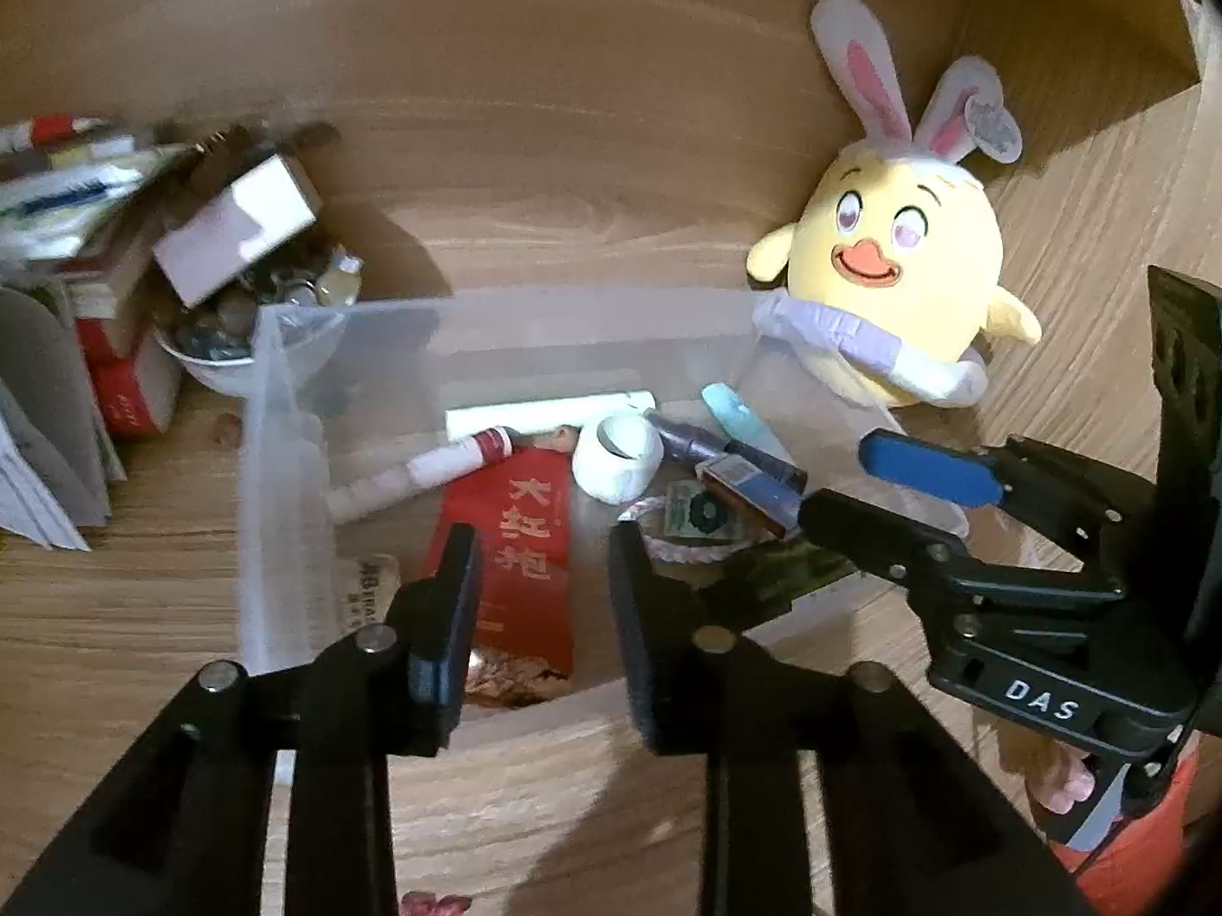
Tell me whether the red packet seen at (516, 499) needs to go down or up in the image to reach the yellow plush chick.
Up

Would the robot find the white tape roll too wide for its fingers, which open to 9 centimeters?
No

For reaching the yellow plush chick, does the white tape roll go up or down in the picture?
Up

